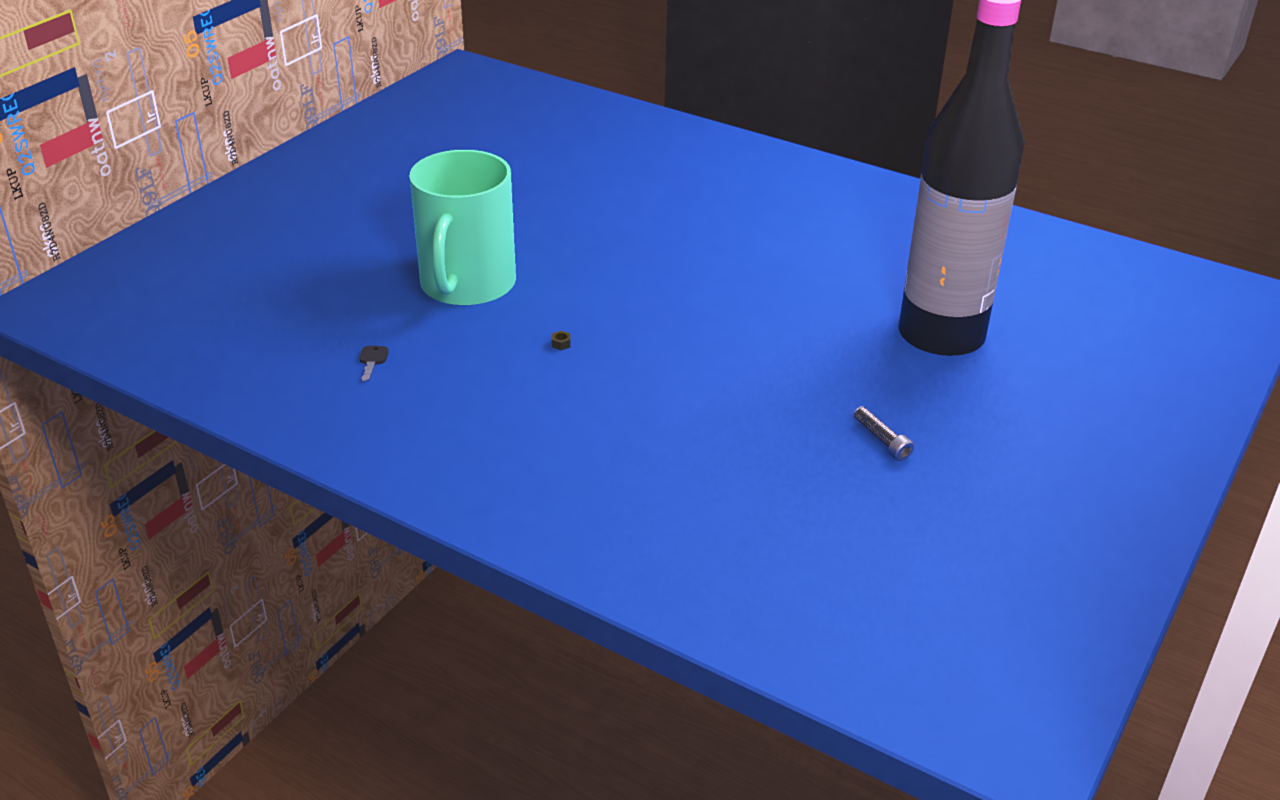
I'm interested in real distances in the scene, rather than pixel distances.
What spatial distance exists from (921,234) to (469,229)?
1.251 feet

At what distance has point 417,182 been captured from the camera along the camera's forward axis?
121.7 cm

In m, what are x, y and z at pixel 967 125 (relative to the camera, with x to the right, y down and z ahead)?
(0.252, -0.211, 1.064)

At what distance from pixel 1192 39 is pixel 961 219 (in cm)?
271.5

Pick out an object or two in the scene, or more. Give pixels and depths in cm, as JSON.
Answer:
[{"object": "bottle", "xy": [965, 197], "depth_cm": 108.8}, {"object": "bolt", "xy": [885, 434], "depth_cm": 107.1}]

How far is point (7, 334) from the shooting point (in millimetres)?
1187

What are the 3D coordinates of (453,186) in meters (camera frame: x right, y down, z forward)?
(-0.169, -0.194, 1.253)

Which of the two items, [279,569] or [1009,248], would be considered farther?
[279,569]

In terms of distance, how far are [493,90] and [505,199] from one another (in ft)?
1.428

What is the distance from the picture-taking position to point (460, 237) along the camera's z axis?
3.906 ft

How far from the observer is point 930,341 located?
117.5cm

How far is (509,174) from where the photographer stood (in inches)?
47.26

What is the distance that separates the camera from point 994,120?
1.060 m

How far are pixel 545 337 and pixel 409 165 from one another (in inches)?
13.80

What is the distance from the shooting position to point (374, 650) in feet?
6.302

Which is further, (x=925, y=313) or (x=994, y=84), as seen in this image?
(x=925, y=313)

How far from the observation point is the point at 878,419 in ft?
3.557

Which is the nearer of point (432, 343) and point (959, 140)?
point (959, 140)
